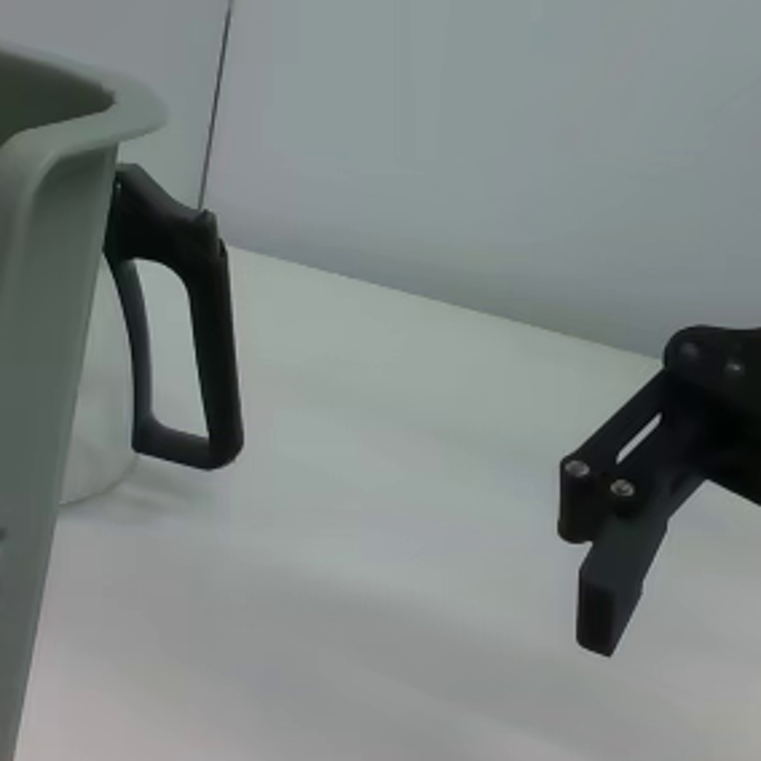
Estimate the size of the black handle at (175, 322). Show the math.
True span ≈ 10.5 cm
Endpoints: (156, 184), (196, 468)
Apparent span = √((196 − 156)² + (468 − 184)²) = 287 px
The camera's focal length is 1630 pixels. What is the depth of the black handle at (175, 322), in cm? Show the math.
Distance from the camera = focal length × true span ÷ apparent span = 1630 × 10.5 ÷ 287 = 59.6 cm
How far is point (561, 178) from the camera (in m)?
0.92
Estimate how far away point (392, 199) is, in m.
0.94
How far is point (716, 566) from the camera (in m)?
0.63
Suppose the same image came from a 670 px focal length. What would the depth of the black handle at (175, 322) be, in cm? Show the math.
Distance from the camera = focal length × true span ÷ apparent span = 670 × 10.5 ÷ 287 = 24.5 cm
